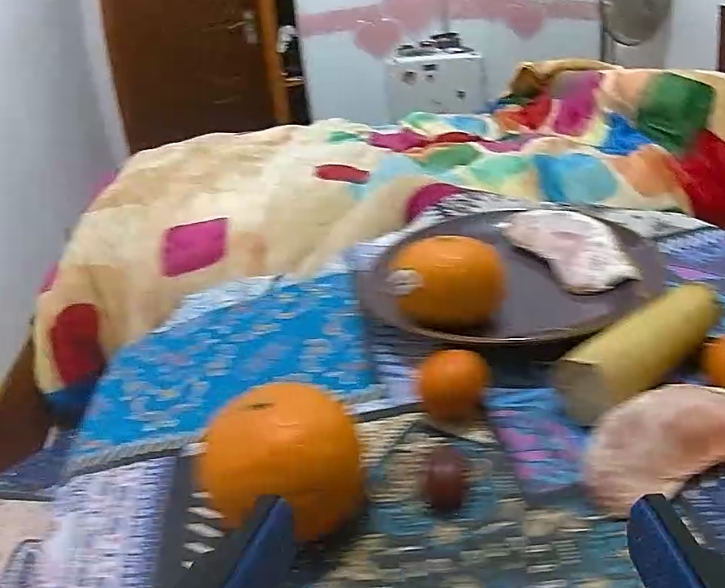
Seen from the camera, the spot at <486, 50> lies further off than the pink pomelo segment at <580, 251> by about 65.1 inches.
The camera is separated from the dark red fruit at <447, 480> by 7.0 inches.
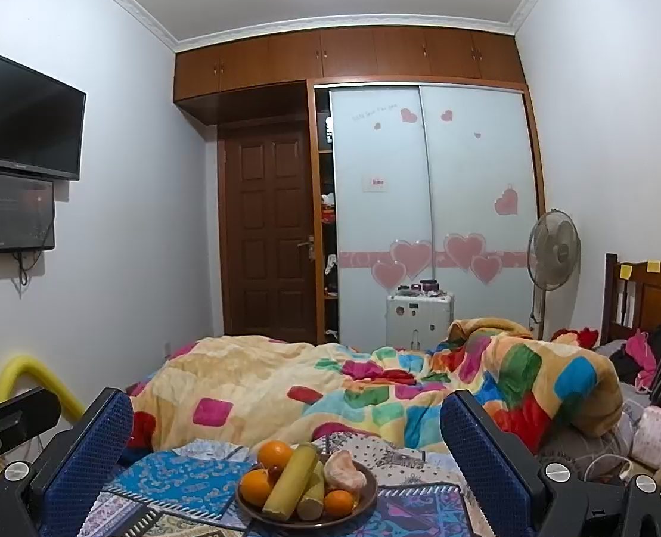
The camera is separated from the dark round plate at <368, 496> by 16.4 inches.
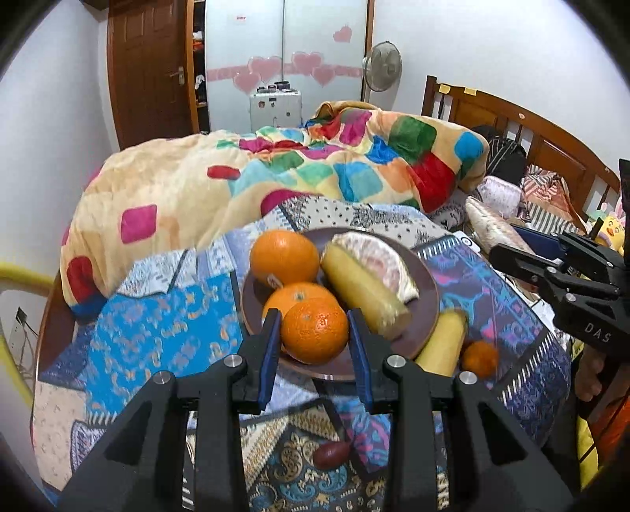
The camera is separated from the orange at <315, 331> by 3.9 inches.
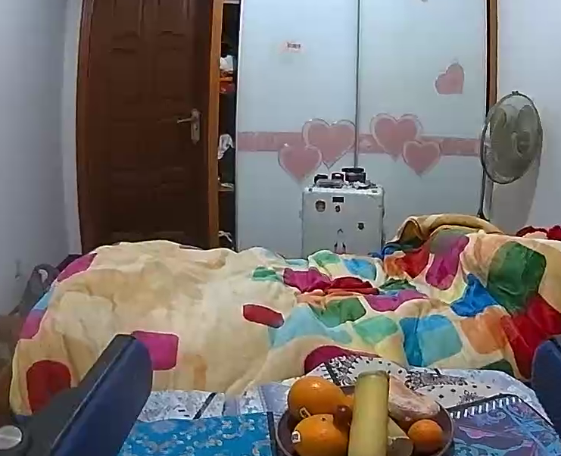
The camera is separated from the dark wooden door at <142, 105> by 106.9 inches.
